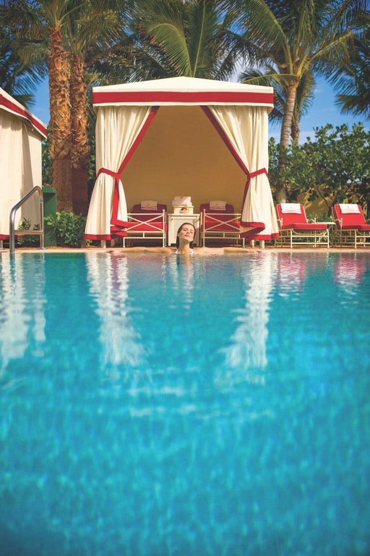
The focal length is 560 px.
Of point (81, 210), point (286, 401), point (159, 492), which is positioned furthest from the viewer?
point (81, 210)

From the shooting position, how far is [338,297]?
13.7 ft

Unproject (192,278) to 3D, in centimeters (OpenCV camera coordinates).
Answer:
(8, 1, 546)

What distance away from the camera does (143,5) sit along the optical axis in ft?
48.8

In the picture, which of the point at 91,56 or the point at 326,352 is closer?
the point at 326,352

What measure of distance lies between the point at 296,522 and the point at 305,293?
3.01m

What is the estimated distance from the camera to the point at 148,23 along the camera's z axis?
15820mm

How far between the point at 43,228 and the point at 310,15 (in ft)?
32.4

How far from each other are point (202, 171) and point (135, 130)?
380 cm

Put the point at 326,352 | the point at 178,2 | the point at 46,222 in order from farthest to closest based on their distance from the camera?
the point at 178,2, the point at 46,222, the point at 326,352

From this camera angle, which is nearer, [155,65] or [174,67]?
[174,67]

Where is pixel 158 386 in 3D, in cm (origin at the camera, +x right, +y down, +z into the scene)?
(-10, 40, 202)

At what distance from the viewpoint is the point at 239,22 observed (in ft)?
51.2

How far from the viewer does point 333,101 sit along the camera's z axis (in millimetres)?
22484

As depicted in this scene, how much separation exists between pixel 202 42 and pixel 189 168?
4.66m

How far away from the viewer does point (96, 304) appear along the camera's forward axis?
3.78 meters

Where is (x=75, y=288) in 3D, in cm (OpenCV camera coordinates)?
(-91, 9, 465)

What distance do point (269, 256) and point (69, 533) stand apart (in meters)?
7.72

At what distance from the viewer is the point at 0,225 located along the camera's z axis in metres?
10.5

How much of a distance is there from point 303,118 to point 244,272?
21183mm

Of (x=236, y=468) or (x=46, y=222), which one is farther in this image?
(x=46, y=222)

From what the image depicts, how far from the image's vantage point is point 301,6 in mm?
15258

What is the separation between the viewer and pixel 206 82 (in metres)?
10.9
